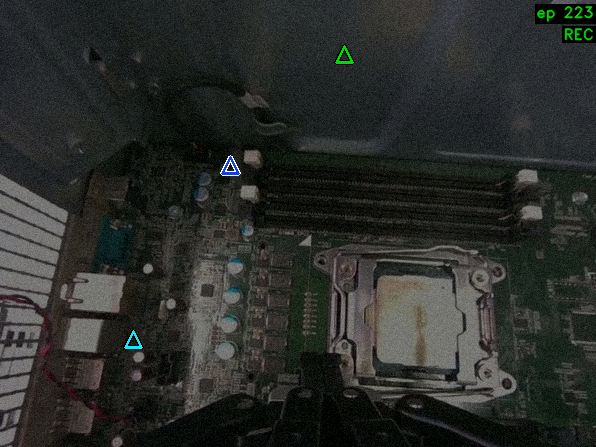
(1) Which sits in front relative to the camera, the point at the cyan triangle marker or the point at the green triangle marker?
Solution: the point at the green triangle marker
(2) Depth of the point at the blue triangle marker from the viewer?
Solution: 0.212m
